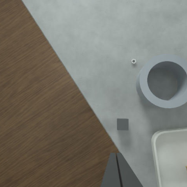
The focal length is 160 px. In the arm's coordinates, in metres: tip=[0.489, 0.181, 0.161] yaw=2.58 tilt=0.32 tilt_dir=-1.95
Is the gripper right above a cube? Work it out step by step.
Cube: pixel (122, 124)
Where the gripper would land: (112, 126)
Gap right in the picture ≈ 0.020 m
Gap up in the picture ≈ 0.007 m
Picture right, in the arm's axes = (cos(yaw), sin(yaw)) = (cos(2.58), sin(2.58)) = (-0.846, 0.533)
Picture up, in the arm's axes = (-sin(yaw), cos(yaw)) = (-0.533, -0.846)
Move = gap right × picture right + gap up × picture up = 0.020 × (-0.846, 0.533) + 0.007 × (-0.533, -0.846) = (-0.021, 0.005) m
Target = tip + move = (0.489, 0.181) + (-0.021, 0.005) = (0.468, 0.186) m
Length of the move = √((-0.021)² + 0.005²) = 0.022 m
Lined up (within 0.02 m)? 0.022 ≥ 0.02, so no
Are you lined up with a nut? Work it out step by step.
Nut: pixel (134, 60)
Where the gripper would land: (112, 126)
Gap right in the picture ≈ 0.048 m
Gap up in the picture ≈ 0.147 m
Picture right, in the arm's axes = (cos(yaw), sin(yaw)) = (cos(2.58), sin(2.58)) = (-0.846, 0.533)
Picture up, in the arm's axes = (-sin(yaw), cos(yaw)) = (-0.533, -0.846)
Move = gap right × picture right + gap up × picture up = 0.048 × (-0.846, 0.533) + 0.147 × (-0.533, -0.846) = (-0.119, -0.099) m
Target = tip + move = (0.489, 0.181) + (-0.119, -0.099) = (0.370, 0.082) m
Length of the move = √((-0.119)² + (-0.099)²) = 0.155 m
Lined up (within 0.02 m)? 0.155 ≥ 0.02, so no
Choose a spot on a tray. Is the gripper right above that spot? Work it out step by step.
Tray: pixel (185, 152)
Where the gripper would land: (112, 126)
Gap right in the picture ≈ 0.150 m
Gap up in the picture ≈ -0.049 m
Picture right, in the arm's axes = (cos(yaw), sin(yaw)) = (cos(2.58), sin(2.58)) = (-0.846, 0.533)
Picture up, in the arm's axes = (-sin(yaw), cos(yaw)) = (-0.533, -0.846)
Move = gap right × picture right + gap up × picture up = 0.150 × (-0.846, 0.533) + (-0.049) × (-0.533, -0.846) = (-0.101, 0.121) m
Target = tip + move = (0.489, 0.181) + (-0.101, 0.121) = (0.388, 0.302) m
Length of the move = √((-0.101)² + 0.121²) = 0.158 m
Lined up (within 0.02 m)? 0.158 ≥ 0.02, so no
